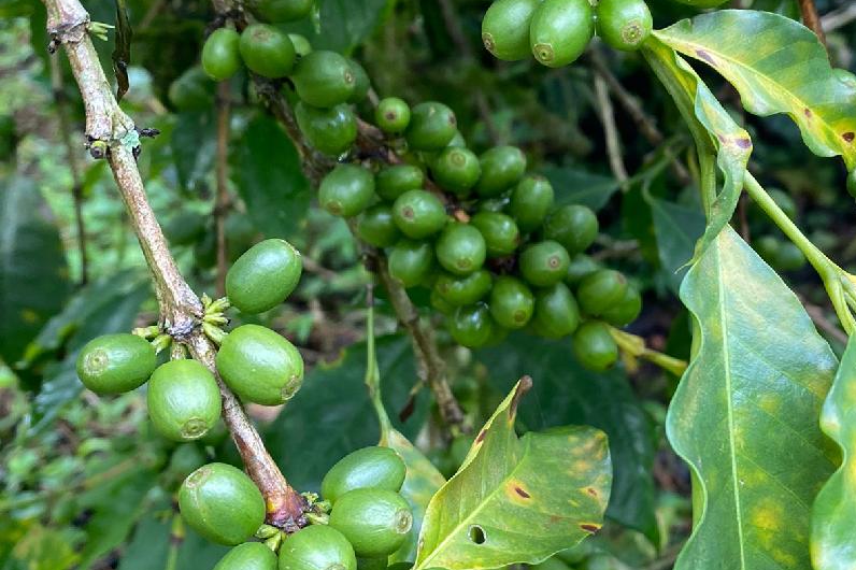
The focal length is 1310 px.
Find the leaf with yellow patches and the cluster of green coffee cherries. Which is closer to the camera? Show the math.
Leaf with yellow patches: pixel (517, 495), depth ≈ 27.1 cm
Cluster of green coffee cherries: pixel (232, 357), depth ≈ 23.5 cm
Depths: 23.5 < 27.1
Answer: cluster of green coffee cherries
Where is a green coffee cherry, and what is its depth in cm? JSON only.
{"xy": [220, 503], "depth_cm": 22.4}
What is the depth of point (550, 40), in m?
0.246
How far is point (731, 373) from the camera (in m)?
0.230
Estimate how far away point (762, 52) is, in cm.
26.7
